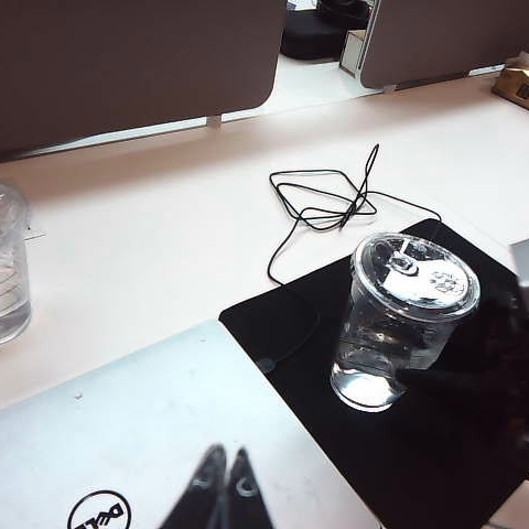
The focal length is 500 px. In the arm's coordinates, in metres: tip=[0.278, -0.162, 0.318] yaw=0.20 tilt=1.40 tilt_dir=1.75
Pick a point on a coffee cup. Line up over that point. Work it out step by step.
Coffee cup: pixel (402, 321)
Where the gripper would land: below the picture
Offset right in the picture ≈ 0.111 m
Offset up in the picture ≈ 0.197 m
Picture right, in the arm's axes = (cos(yaw), sin(yaw)) = (cos(0.20), sin(0.20)) = (0.980, 0.199)
Picture up, in the arm's axes = (-sin(yaw), cos(yaw)) = (-0.199, 0.980)
Move = offset right · picture right + offset up · picture up = 0.111 · (0.980, 0.199) + 0.197 · (-0.199, 0.980) = (0.070, 0.215) m
New position = tip + move = (0.278, -0.162) + (0.070, 0.215) = (0.348, 0.053) m
Length of the move = √(0.070² + 0.215²) = 0.226 m
Already lined up (within 0.02 m)? 0.226 ≥ 0.02, so no
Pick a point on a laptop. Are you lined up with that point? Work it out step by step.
Laptop: pixel (81, 431)
Where the gripper would land: below the picture
Offset right in the picture ≈ -0.113 m
Offset up in the picture ≈ 0.165 m
Picture right, in the arm's axes = (cos(yaw), sin(yaw)) = (cos(0.20), sin(0.20)) = (0.980, 0.199)
Picture up, in the arm's axes = (-sin(yaw), cos(yaw)) = (-0.199, 0.980)
Move = offset right · picture right + offset up · picture up = -0.113 · (0.980, 0.199) + 0.165 · (-0.199, 0.980) = (-0.144, 0.139) m
New position = tip + move = (0.278, -0.162) + (-0.144, 0.139) = (0.134, -0.023) m
Length of the move = √((-0.144)² + 0.139²) = 0.200 m
Lined up (within 0.02 m)? 0.200 ≥ 0.02, so no
